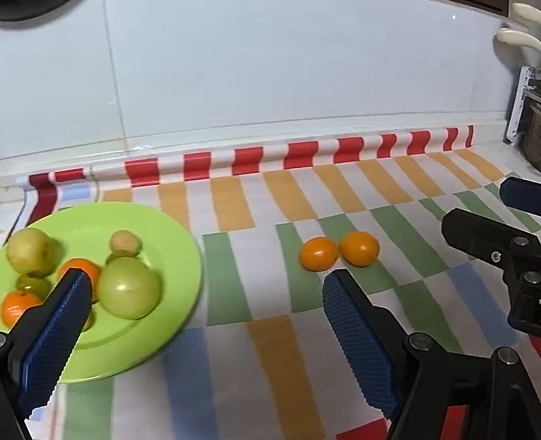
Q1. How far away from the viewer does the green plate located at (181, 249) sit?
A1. 30.6 cm

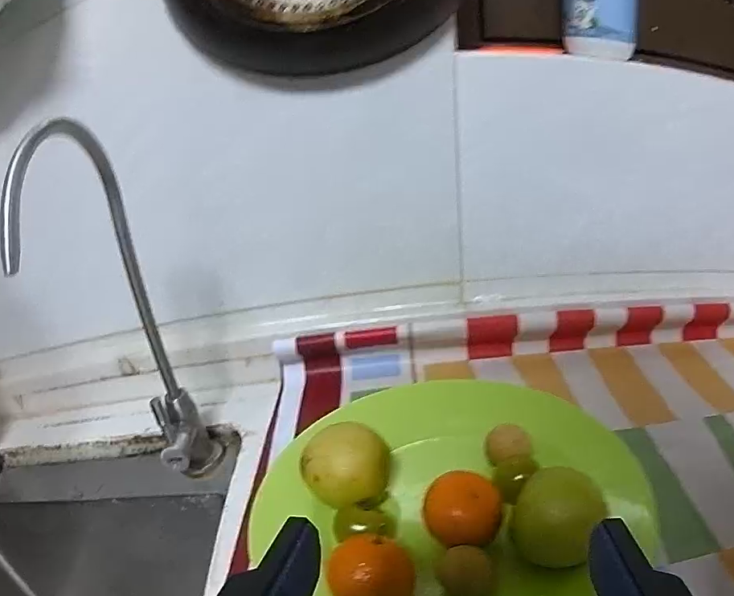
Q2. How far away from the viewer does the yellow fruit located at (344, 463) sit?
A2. 24.6 cm

